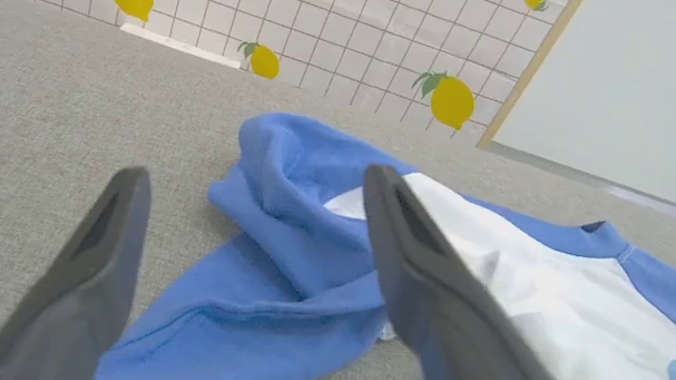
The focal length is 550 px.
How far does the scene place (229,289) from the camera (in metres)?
0.233

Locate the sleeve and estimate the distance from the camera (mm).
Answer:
[236, 310], 208 mm

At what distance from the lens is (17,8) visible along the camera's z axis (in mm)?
381

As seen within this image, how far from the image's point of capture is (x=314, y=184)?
282 millimetres

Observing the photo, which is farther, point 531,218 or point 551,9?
point 551,9

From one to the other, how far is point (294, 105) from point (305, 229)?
0.632 feet

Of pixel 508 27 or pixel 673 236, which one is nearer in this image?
pixel 673 236

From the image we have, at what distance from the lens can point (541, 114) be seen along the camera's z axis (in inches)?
47.08

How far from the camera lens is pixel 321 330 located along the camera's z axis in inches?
8.58

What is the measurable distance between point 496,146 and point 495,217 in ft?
3.169

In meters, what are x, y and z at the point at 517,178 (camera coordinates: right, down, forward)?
(0.137, -0.010, 0.454)

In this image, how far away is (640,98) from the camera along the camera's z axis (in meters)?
1.180

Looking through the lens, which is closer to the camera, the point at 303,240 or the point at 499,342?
the point at 499,342

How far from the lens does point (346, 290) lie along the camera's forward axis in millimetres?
222

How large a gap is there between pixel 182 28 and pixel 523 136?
2.466 feet

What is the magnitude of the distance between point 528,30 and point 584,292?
0.691m

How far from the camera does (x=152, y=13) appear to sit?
0.870 m

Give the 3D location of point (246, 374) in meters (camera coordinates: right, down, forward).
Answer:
(-0.032, 0.064, 0.191)
